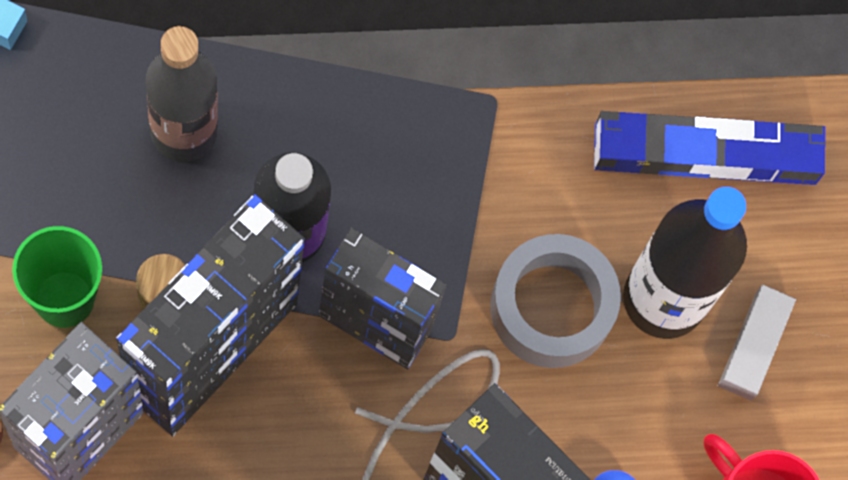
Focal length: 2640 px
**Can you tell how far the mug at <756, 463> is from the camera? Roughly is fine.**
2.3 meters

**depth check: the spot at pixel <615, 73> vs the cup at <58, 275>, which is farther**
the spot at pixel <615, 73>

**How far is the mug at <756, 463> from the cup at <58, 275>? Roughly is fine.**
0.6 meters

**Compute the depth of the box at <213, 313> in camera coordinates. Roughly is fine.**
2.1 meters

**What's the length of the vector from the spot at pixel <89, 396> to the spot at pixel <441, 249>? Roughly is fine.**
0.4 meters

